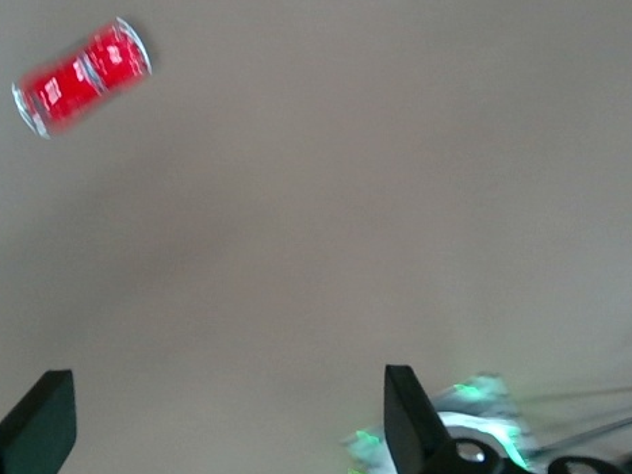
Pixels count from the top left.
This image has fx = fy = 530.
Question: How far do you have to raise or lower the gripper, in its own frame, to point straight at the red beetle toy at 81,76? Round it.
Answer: 12 cm up.

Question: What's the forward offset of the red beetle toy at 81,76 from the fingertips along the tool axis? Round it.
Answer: 29 cm.

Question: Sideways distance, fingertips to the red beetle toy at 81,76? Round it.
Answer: 14 cm left.

